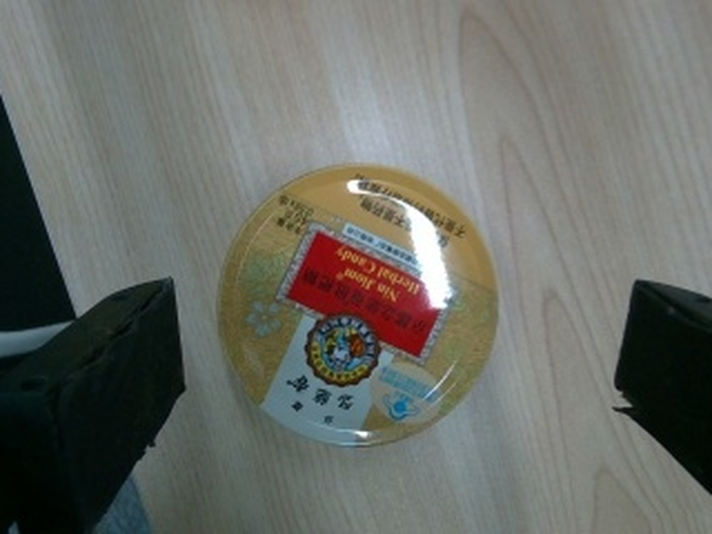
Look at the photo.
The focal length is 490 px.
Has the point at <159, 268> got more than 31 centimetres of space between it and the camera? Return a boolean. False
Identify whichever of the point at <136, 27> and the point at <294, 330> lies farther from the camera. Use a full sentence. Of the point at <136, 27> and the point at <294, 330>, the camera is farther from the point at <136, 27>.
what is the distance from camera to the point at <546, 110> minus the distance to the candy tin at <359, 303>
Use a full sentence. The point at <546, 110> is farther from the camera than the candy tin at <359, 303> by 3.5 centimetres.
Which object, the point at <417, 87> or the point at <406, 303>, has more distance to the camera? Use a full sentence. Between the point at <417, 87> and the point at <406, 303>, the greater distance from the camera belongs to the point at <417, 87>.
So how far away from us is the point at <639, 190> in this picture? Use a full sentence. The z-distance from the camera to the point at <639, 190> is 15.3 centimetres.
Calculate the distance from the candy tin at <359, 303> to the point at <639, 190>. Use a full sentence. A string stretched from the candy tin at <359, 303> to the point at <639, 190> would measure 10.3 centimetres.
